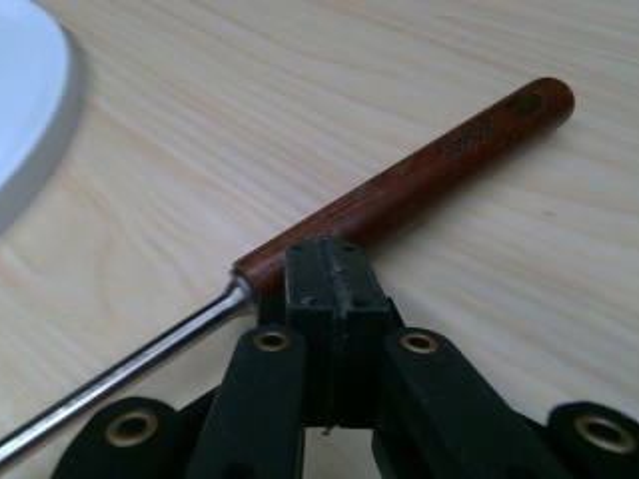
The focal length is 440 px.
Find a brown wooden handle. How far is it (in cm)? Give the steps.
Position in the image: (396, 198)
Edges: (394, 166), (423, 214)
Size in pixels = √((423 - 394)² + (214 - 166)²) = 56 px
True size ≈ 1.7 cm
Distance from the camera = focal length · true size / size in pixels = 440 · 1.7 / 56 = 13.4 cm
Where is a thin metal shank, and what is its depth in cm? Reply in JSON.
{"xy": [234, 302], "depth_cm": 9.7}
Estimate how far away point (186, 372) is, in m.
0.116
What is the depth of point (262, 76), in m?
0.183
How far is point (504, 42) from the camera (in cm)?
18.1
